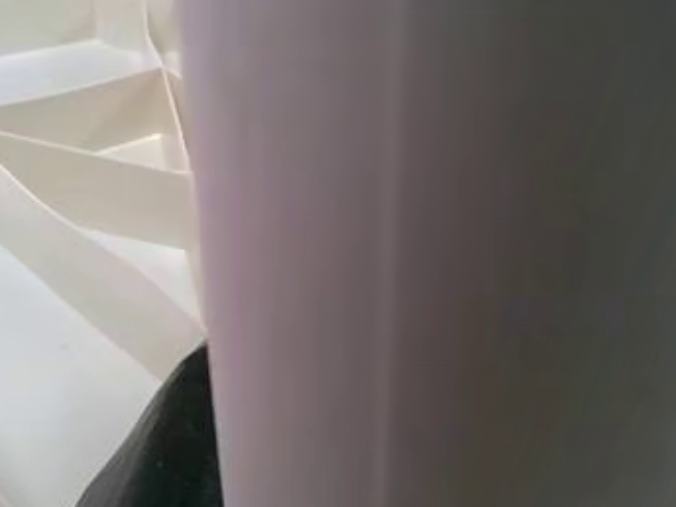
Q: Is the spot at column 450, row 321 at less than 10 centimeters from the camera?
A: yes
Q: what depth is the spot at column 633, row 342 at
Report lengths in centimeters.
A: 5.1
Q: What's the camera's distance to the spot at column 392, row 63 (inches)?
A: 1.9
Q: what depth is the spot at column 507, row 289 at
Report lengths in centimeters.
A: 5.0
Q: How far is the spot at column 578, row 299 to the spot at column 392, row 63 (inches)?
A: 0.7
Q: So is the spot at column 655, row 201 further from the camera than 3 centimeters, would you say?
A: yes
